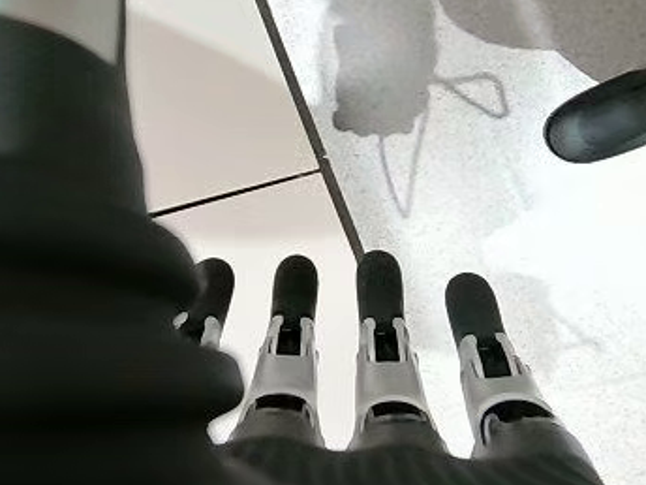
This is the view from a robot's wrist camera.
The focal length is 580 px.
So how far away from us is the spot at column 551, row 348 in this picture? About 633 millimeters
Estimate how far from the lens the spot at column 571, row 320 is. About 623 millimeters
Quick sanity check: the spot at column 615, row 267 more than 300 millimeters out from the camera? Yes
what depth is the spot at column 237, row 239 at About 409 millimeters
the depth at the spot at column 522, row 119? About 596 millimeters
Depth estimate for the spot at column 218, row 151, please. About 419 millimeters
Say the depth of the spot at column 218, row 232. About 387 millimeters
